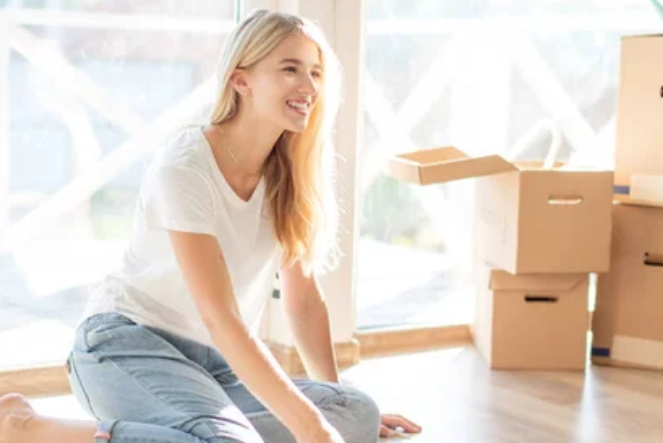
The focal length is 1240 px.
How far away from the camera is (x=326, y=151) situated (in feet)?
7.46

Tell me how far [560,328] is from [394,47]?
0.84m

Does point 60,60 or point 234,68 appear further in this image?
point 60,60

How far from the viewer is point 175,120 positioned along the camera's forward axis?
2960 mm

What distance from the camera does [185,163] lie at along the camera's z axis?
208cm

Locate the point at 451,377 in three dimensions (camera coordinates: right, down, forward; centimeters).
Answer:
(28, 37, 293)

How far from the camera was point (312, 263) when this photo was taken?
7.47 feet

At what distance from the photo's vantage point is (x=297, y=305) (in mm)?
2306

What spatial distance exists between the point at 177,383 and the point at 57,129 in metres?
0.95

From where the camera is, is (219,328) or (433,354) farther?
(433,354)

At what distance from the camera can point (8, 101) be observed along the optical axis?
271 centimetres

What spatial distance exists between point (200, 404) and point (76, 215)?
3.19 ft

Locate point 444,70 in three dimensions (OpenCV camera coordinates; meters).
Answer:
(0.31, -0.41, 3.40)

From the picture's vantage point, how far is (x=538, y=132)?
3.71m

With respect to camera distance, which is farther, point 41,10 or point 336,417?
point 41,10

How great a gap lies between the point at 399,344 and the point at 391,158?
1.77ft

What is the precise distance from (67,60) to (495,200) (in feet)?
3.63

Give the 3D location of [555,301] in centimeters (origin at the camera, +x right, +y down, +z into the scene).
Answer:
(55, 20, 307)

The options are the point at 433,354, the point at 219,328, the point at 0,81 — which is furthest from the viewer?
the point at 433,354

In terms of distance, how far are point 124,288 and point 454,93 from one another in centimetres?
152

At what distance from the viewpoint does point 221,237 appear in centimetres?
213

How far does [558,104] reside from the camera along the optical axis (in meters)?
3.78

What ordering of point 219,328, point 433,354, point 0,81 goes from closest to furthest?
point 219,328
point 0,81
point 433,354
